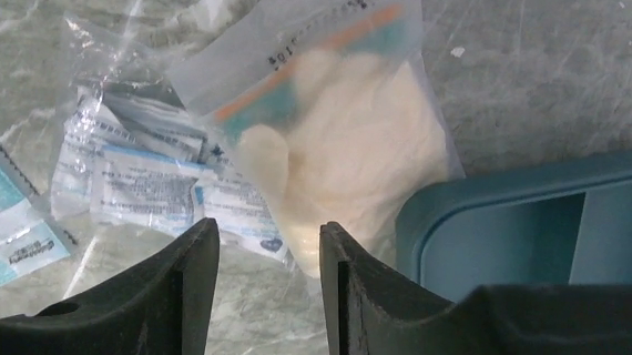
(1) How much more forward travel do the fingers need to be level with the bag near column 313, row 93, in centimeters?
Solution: Around 4.0 cm to go.
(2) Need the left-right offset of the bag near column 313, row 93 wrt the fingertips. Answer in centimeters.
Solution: Roughly 1.3 cm right.
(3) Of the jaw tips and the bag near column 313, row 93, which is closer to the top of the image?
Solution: The bag near column 313, row 93 is nearer the top of the image than the jaw tips.
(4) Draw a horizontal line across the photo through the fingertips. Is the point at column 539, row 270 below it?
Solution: Yes.
